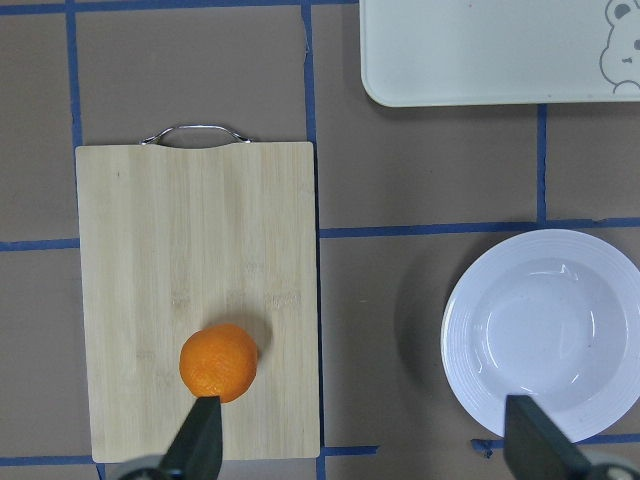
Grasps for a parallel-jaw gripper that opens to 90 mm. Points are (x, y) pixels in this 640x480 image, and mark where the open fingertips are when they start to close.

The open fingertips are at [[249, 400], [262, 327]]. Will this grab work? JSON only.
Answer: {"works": false, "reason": "slips"}

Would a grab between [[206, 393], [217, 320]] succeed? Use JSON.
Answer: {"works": true}

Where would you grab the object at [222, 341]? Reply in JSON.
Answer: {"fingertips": [[181, 334], [260, 383]]}

